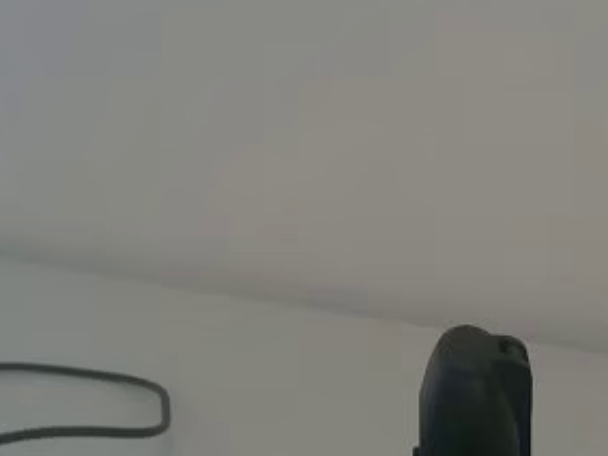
Depth to the spot at (606, 179), please.
(1) 20.6 inches
(2) 11.4 inches

(1)

Depth to the spot at (531, 205), please.
(1) 10.3 inches
(2) 21.7 inches
(3) 4.9 inches
(4) 45.5 inches

(2)

How much farther from the viewer is the spot at (87, 78) than the spot at (497, 207)?
(1) 2.1 inches
(2) 4.1 inches
(3) 1.1 inches

(2)

Where along the depth axis is the spot at (114, 276), counting from the camera?
(1) 26.9 inches
(2) 52.6 inches
(3) 201.7 inches
(4) 103.0 inches

(1)

I want to know how far the spot at (497, 207) is from the spot at (531, 205).
(1) 0.5 inches
(2) 1.6 inches
(3) 2.9 inches
(4) 0.9 inches

(4)

What's the depth to the spot at (581, 381)?
(1) 9.1 inches
(2) 19.5 inches
(3) 4.3 inches

(2)

What's the depth of the spot at (501, 317) in this frame?
(1) 44.0 inches
(2) 23.0 inches

(2)

